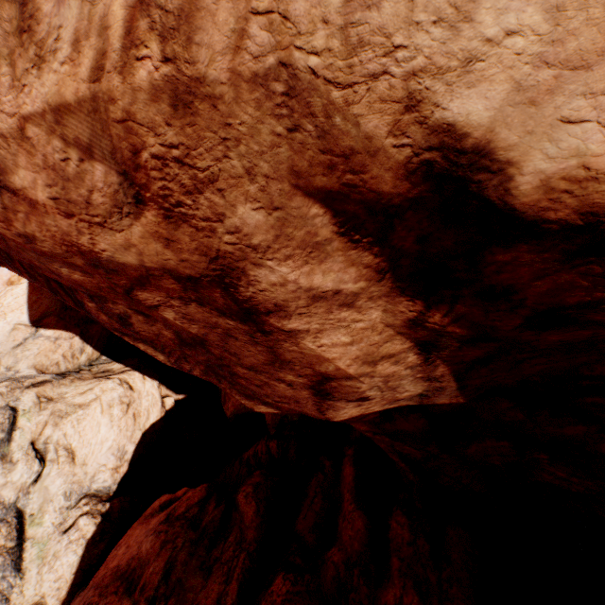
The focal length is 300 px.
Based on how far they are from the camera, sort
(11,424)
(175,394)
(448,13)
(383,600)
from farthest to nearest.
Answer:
(175,394) > (11,424) > (383,600) > (448,13)

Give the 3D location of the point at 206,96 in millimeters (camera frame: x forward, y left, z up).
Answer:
(1446, 459, 983)

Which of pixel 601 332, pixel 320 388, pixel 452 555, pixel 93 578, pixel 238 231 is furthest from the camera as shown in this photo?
pixel 93 578

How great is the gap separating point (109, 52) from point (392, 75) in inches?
52.1

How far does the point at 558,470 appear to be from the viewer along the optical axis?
13.4 ft

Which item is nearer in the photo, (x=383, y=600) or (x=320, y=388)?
(x=320, y=388)

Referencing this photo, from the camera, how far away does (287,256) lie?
2.11 m

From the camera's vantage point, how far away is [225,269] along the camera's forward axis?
2262 millimetres

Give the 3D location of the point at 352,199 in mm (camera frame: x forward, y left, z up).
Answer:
(1782, -292, 604)

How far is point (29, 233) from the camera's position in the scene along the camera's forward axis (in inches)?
94.5

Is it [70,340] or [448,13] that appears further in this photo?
[70,340]

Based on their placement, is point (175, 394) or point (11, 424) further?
point (175, 394)

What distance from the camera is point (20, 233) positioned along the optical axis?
8.05 feet

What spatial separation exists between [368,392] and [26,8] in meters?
3.97

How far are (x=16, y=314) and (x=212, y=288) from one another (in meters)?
11.6

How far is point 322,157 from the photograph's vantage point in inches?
63.2

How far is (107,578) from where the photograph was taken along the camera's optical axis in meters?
6.68

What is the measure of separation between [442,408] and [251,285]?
3475 millimetres

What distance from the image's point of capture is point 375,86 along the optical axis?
1328 mm

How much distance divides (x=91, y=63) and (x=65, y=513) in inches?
471

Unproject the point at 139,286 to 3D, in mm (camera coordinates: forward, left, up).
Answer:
(2791, 1505, 144)

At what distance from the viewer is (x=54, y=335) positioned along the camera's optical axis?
10.5m

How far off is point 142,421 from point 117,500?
2607 mm
